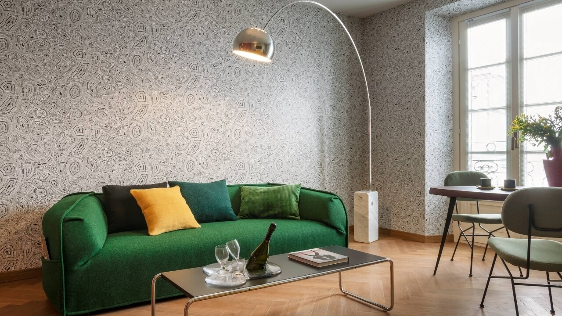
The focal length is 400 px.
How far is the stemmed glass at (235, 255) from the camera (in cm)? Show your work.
Edges: (232, 239), (241, 275)
Physical size ~ 20.0 cm
Apparent size = sqrt((241 - 232)**2 + (275 - 239)**2) = 37 px
Depth = focal length * physical size / apparent size = 400 * 20.0 / 37 = 216.2 cm
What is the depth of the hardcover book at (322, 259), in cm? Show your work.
Edges: (288, 253), (348, 260)
Physical size ~ 37.1 cm
Apparent size = sqrt((348 - 288)**2 + (260 - 253)**2) = 60 px
Depth = focal length * physical size / apparent size = 400 * 37.1 / 60 = 247.3 cm
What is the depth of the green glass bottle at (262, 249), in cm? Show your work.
Edges: (271, 222), (259, 274)
Physical size ~ 29.2 cm
Apparent size = sqrt((271 - 259)**2 + (274 - 222)**2) = 53 px
Depth = focal length * physical size / apparent size = 400 * 29.2 / 53 = 220.4 cm
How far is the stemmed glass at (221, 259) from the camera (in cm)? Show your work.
Edges: (221, 244), (223, 275)
Physical size ~ 16.0 cm
Apparent size = sqrt((223 - 221)**2 + (275 - 244)**2) = 31 px
Depth = focal length * physical size / apparent size = 400 * 16.0 / 31 = 206.5 cm
